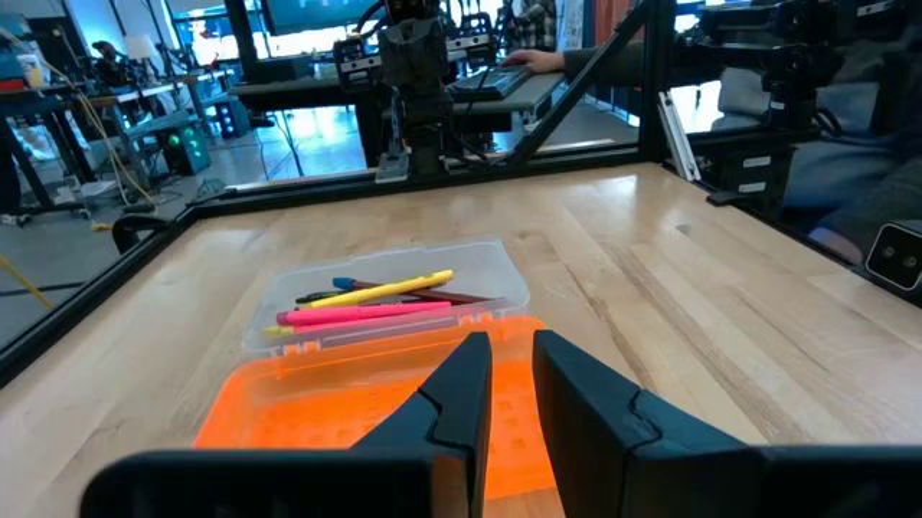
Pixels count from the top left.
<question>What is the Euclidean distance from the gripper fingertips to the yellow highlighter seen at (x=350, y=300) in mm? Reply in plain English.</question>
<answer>About 306 mm.</answer>
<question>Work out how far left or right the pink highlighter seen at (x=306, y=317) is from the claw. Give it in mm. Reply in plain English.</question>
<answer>For the pink highlighter seen at (x=306, y=317): 137 mm to the left.</answer>
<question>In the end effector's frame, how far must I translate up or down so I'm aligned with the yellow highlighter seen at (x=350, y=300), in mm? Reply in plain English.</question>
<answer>In the gripper's own frame, the vertical correction needed to align with the yellow highlighter seen at (x=350, y=300) is 109 mm down.</answer>
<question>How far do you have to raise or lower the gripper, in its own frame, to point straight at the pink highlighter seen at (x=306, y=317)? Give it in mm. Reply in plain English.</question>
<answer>The TCP, moving up or down in gripper coordinates to center on the pink highlighter seen at (x=306, y=317), needs to go 111 mm down.</answer>
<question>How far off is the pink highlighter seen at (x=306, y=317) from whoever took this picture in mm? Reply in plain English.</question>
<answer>Around 370 mm.</answer>
